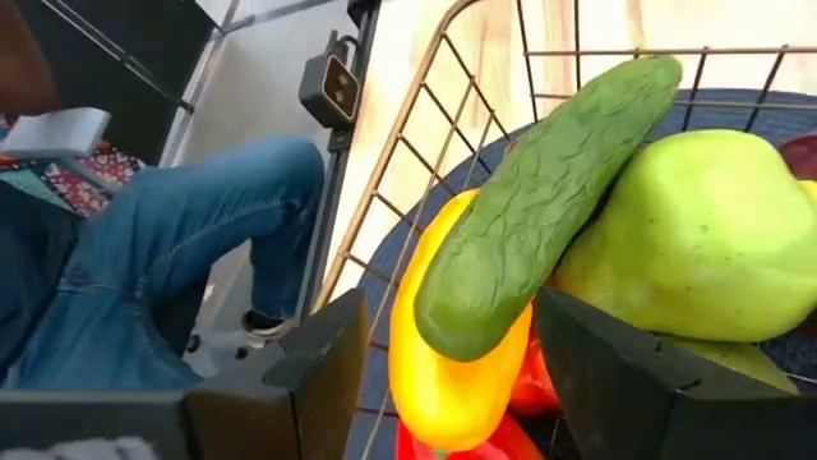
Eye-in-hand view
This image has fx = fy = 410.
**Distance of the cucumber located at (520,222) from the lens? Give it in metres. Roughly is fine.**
0.13

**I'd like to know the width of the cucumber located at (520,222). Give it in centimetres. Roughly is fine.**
3

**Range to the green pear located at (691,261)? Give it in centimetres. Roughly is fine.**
13

